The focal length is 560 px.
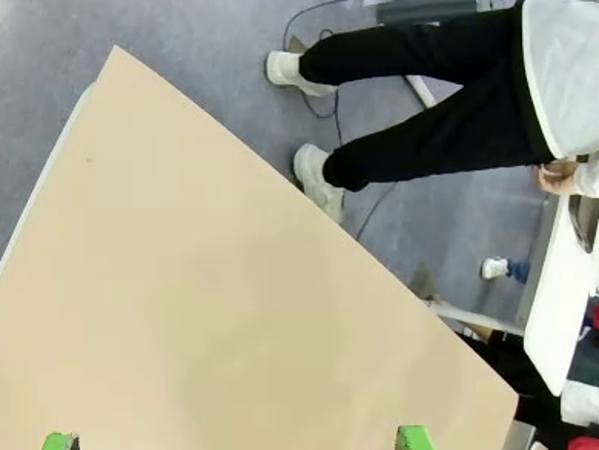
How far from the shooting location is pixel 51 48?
115.2 cm

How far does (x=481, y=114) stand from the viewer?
118.5 cm

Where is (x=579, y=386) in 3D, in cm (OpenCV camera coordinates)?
(104.5, 55.4, 182.0)

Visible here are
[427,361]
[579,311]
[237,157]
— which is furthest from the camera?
[579,311]

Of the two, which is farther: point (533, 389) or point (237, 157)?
point (533, 389)

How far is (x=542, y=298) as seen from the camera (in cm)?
126.8

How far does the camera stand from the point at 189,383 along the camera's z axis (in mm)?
471

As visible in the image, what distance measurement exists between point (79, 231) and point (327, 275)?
0.295m

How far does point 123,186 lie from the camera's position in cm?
40.7

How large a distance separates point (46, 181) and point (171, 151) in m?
0.110

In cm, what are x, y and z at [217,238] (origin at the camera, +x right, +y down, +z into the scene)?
(-7.1, 1.2, 48.2)

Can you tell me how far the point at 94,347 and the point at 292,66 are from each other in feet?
4.477

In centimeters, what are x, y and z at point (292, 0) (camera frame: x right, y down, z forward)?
(-0.7, -73.8, 174.3)

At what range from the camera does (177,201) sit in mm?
447

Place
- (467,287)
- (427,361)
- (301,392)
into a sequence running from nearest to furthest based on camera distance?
(301,392) → (427,361) → (467,287)

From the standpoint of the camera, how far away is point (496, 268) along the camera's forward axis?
2.842 metres

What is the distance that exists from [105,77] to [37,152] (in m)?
0.879

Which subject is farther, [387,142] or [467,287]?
[467,287]

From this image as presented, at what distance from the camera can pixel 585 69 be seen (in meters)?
0.995

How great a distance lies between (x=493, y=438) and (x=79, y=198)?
1053 millimetres

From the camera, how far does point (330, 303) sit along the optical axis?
61.1 cm

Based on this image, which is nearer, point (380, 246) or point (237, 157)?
point (237, 157)

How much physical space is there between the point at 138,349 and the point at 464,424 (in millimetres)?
739
